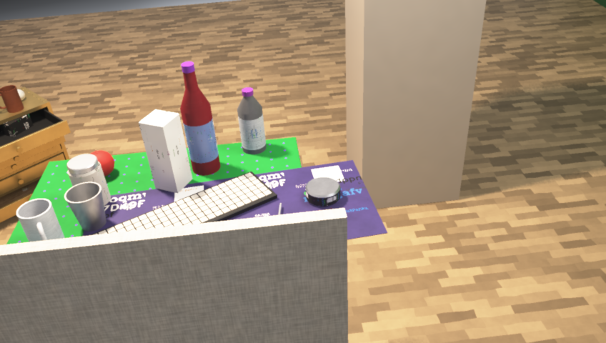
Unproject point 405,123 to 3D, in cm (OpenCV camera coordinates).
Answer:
(44.3, -20.8, 232.8)

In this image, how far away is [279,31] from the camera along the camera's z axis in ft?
15.363

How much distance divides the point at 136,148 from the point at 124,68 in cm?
127.6

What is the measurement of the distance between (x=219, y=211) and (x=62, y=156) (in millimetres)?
1890

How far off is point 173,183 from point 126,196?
0.424 feet

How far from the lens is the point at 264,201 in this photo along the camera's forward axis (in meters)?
1.311

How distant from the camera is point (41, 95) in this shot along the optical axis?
12.627 ft

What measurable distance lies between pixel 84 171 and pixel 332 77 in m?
2.751

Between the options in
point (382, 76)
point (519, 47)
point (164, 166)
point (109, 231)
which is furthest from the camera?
point (519, 47)

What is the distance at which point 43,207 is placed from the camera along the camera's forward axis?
1.226m

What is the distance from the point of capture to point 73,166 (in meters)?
1.274

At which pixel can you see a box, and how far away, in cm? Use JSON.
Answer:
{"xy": [166, 150], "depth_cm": 130.2}

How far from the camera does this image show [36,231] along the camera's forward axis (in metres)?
1.177

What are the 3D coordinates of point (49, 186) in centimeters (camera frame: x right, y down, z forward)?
(-67.4, 3.9, 143.3)

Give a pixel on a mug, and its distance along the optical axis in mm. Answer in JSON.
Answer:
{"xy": [41, 223], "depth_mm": 1166}

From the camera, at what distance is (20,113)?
259.9 cm

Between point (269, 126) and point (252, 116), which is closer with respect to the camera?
point (252, 116)

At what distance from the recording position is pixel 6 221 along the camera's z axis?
2655 millimetres
